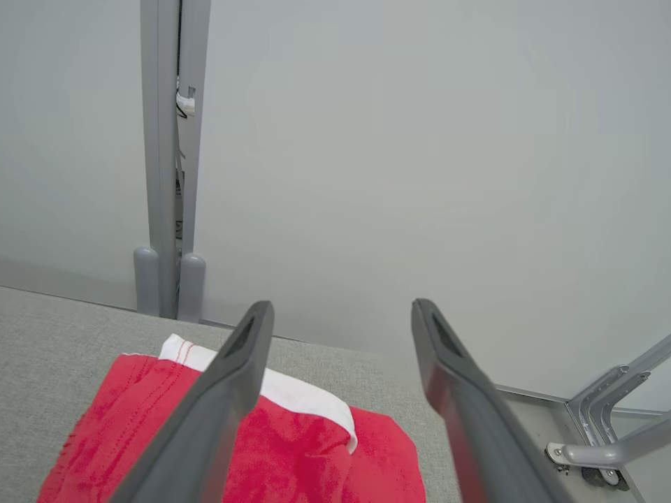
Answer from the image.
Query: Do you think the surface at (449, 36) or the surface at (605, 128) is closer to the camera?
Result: The surface at (449, 36).
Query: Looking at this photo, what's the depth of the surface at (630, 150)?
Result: 17.8 in.
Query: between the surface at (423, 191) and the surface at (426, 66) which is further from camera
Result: The surface at (423, 191).
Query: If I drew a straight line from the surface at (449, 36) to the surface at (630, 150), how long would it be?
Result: 11.9 in.
